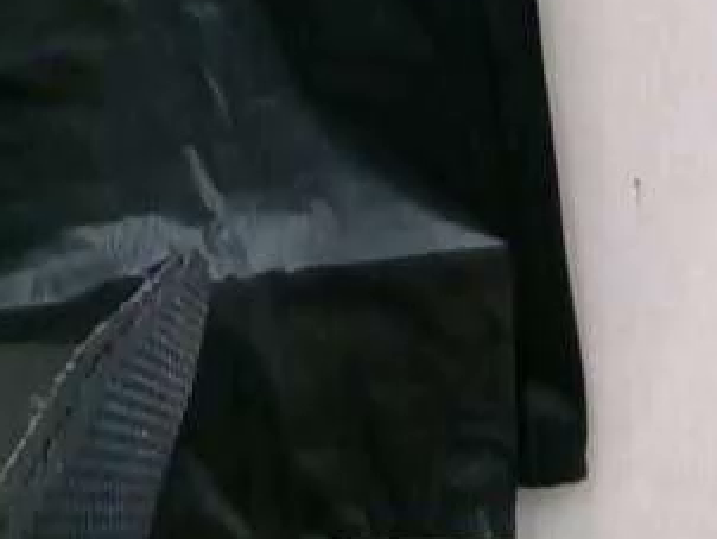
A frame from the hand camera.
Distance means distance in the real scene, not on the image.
(1) Could you work out the distance between the spot at (x=210, y=191) and the spot at (x=350, y=276)? Tell me briefly.
Solution: Just about 3.1 inches.
(2) What is the distance between the camera and the spot at (x=259, y=518)? Tell me briefly.
Solution: 17.4 inches from the camera.
(3) What's the depth to the spot at (x=219, y=155)? Tell me briefly.
Solution: Around 15.6 inches.
(4) Compute the depth of the spot at (x=210, y=191) in camera coordinates. Tell me briefly.
Solution: Around 15.8 inches.
(5) how far away is the spot at (x=153, y=119) from the camera in this shot
Tell me briefly.
Solution: Its depth is about 15.4 inches.
(6) How much is the distance from the spot at (x=259, y=518) to the spot at (x=224, y=143)? Tell me briefly.
Solution: I'd say 6.3 inches.
(7) Please tell me the depth of the spot at (x=464, y=184) as seen from the camera. Tell me briefly.
Solution: Roughly 15.0 inches.
